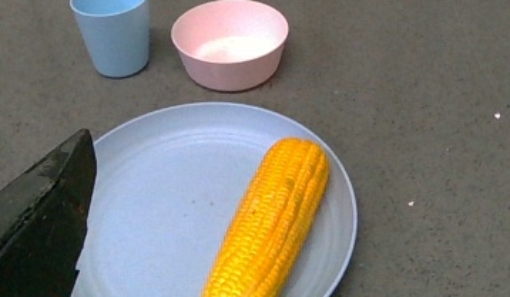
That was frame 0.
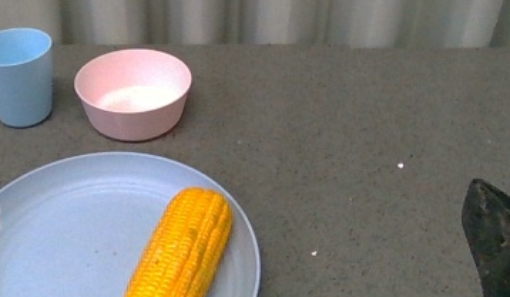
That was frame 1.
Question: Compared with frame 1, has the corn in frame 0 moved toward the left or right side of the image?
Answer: Right

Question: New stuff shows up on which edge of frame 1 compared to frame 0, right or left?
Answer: Right

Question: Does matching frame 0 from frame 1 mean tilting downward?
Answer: Yes

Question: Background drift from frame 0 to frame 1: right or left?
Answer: Left

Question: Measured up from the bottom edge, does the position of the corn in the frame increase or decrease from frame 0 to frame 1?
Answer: Decrease

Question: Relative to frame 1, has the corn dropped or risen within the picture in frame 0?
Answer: Risen

